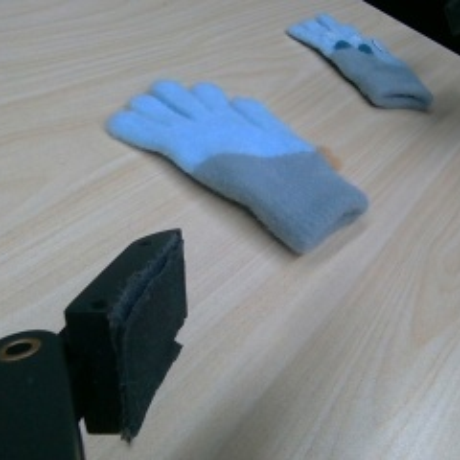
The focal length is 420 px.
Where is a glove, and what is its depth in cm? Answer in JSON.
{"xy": [219, 135], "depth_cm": 21.5}
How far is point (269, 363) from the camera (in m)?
0.154
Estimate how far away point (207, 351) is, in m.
0.150
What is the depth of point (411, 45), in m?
0.410
